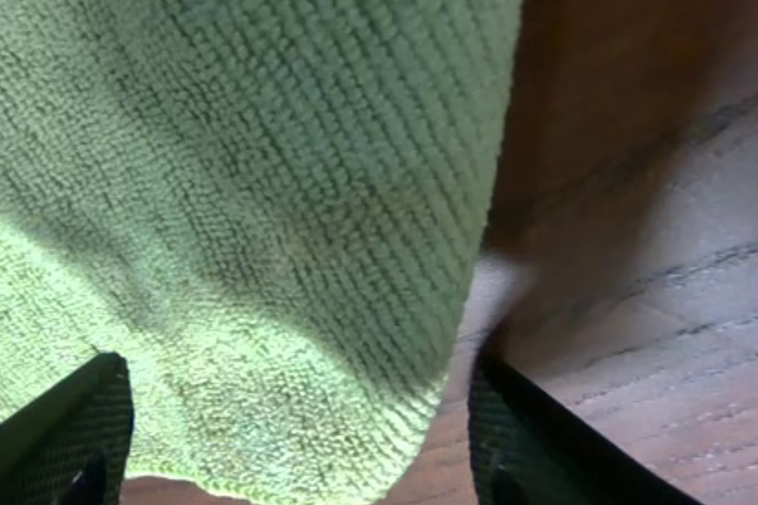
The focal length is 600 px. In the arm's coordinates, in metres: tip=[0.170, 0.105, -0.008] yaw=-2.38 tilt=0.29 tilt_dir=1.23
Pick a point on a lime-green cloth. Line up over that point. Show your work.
Lime-green cloth: at (114, 83)
Going straight down, the gripper lands at: (299, 394)
Error right in the image: about -0.028 m
Error up in the image: about 0.049 m
Image right, in the arm's axes = (cos(yaw), sin(yaw)) = (cos(-2.38), sin(-2.38)) = (-0.724, -0.690)
Image up, in the arm's axes = (-sin(yaw), cos(yaw)) = (0.690, -0.724)
Move = error right * image right + error up * image up = -0.028 * (-0.724, -0.690) + 0.049 * (0.690, -0.724) = (0.054, -0.016) m
Goal = tip + move = (0.170, 0.105) + (0.054, -0.016) = (0.224, 0.089) m
Length of the move = sqrt(0.054^2 + (-0.016)^2) = 0.056 m
Lined up before moving (within 0.02 m)? 0.056 >= 0.02, so no
